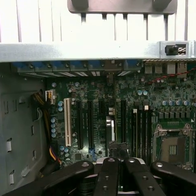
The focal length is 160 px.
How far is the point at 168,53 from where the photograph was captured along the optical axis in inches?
5.63

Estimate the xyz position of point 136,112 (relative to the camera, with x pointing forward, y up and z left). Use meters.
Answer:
(0.275, -0.026, -0.066)

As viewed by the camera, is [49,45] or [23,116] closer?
[49,45]

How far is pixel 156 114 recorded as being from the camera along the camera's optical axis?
0.968 ft

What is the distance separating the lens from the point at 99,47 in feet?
0.472

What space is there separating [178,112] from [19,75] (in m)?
0.266

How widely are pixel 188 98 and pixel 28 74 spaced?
274 mm

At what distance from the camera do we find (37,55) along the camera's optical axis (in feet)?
0.478

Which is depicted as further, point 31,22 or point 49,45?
point 31,22

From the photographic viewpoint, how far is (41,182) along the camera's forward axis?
3.34 inches

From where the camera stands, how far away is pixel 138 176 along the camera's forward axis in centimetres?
8.5

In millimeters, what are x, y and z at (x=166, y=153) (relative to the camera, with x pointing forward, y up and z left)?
(298, -107, -131)

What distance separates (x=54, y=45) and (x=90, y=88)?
0.156 m

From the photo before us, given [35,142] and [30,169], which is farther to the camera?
[35,142]

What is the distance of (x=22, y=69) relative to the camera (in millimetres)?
188

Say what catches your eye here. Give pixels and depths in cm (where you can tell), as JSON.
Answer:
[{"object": "gpu", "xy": [110, 126]}, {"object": "bare processor socket", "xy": [173, 149], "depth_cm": 29.8}]

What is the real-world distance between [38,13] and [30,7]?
0.018 metres

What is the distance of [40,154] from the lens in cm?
27.4
